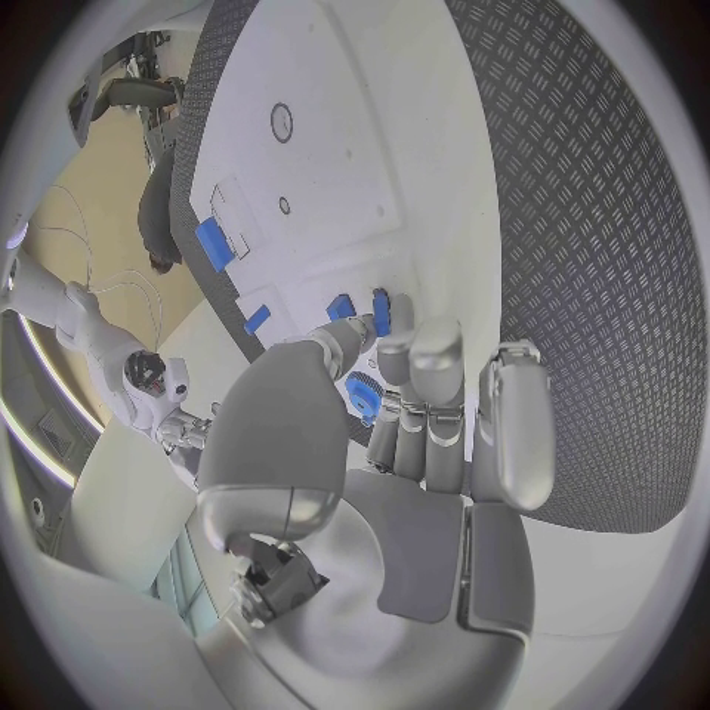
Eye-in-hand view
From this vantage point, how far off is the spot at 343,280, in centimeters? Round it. 15 cm
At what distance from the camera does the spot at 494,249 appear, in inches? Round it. 3 in
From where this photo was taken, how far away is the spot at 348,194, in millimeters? 103 mm
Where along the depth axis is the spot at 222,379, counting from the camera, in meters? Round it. 1.35 m
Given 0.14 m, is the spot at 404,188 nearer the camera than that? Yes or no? Yes
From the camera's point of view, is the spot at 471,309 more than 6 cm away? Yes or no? Yes
